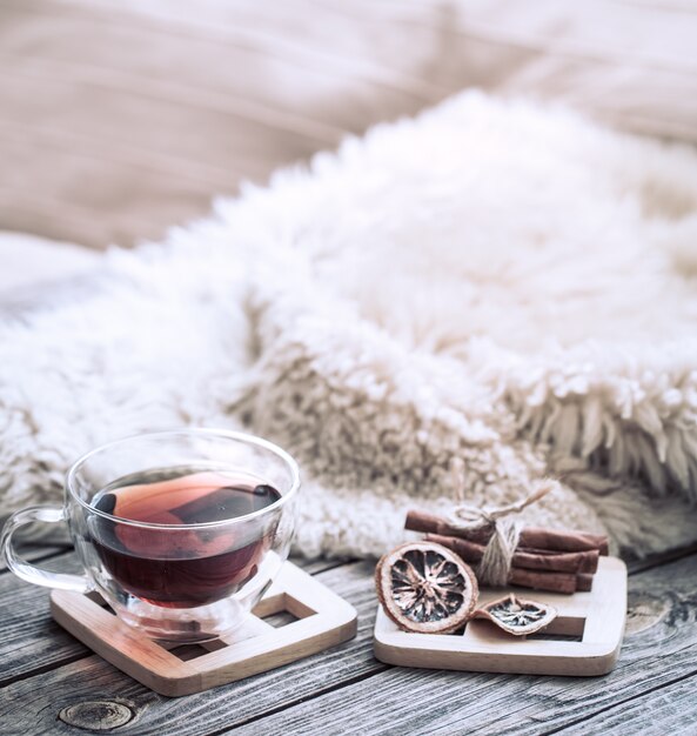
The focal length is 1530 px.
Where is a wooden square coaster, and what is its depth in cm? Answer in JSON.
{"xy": [218, 654], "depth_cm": 58.7}
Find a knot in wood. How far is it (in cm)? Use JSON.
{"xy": [96, 715], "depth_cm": 56.7}
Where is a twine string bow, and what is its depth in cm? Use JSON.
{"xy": [497, 524], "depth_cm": 63.6}
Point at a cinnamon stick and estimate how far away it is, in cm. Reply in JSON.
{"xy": [524, 539], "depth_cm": 64.8}
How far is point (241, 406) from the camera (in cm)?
77.2
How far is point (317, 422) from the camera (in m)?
0.739
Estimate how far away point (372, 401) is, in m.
0.723
